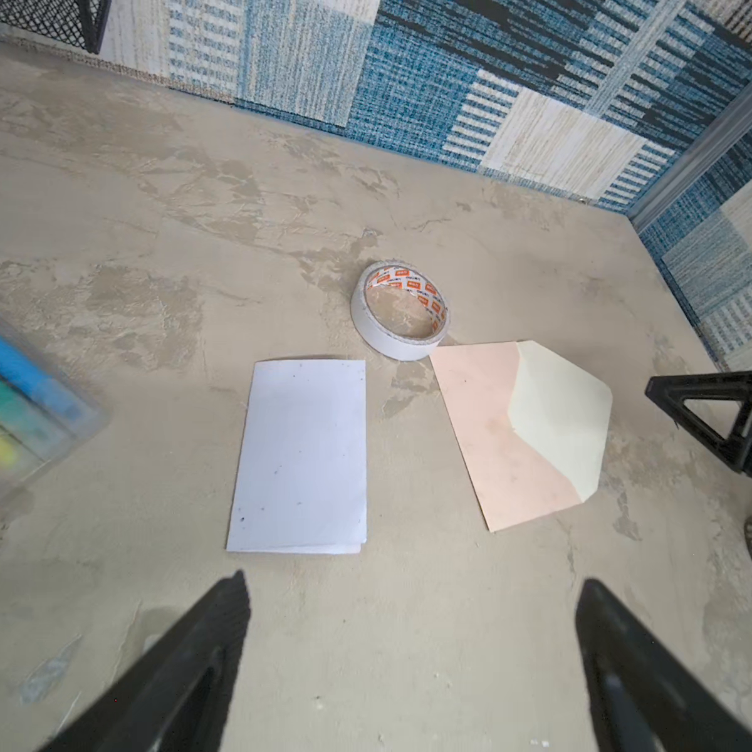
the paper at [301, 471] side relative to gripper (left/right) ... Left.
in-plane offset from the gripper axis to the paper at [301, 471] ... Left: 3 inches / down: 4 inches.
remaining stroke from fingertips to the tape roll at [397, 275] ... 13 inches.
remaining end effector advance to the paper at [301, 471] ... 6 inches.
